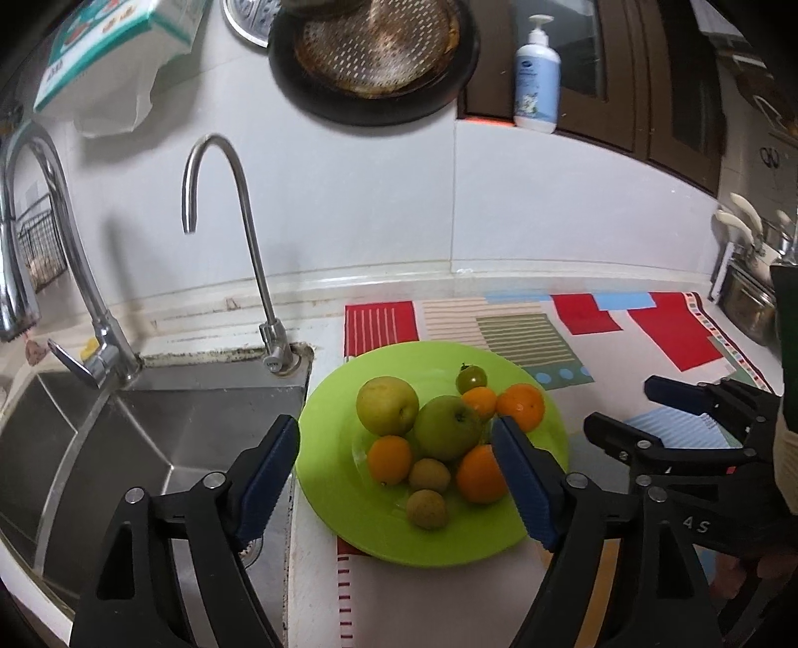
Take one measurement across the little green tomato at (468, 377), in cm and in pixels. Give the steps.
Physical size: about 2.8 cm
Edge pixels: (455, 382), (485, 372)
Size in pixels = sqrt((485 - 455)^2 + (382 - 372)^2) = 32 px
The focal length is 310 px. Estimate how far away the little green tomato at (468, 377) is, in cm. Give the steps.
Depth = focal length * physical size / size in pixels = 310 * 2.8 / 32 = 27.1 cm
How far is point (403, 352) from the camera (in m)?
0.311
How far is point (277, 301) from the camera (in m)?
0.390
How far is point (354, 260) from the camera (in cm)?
38.4
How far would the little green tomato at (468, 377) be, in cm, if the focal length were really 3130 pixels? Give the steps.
Depth = focal length * physical size / size in pixels = 3130 * 2.8 / 32 = 273.9 cm
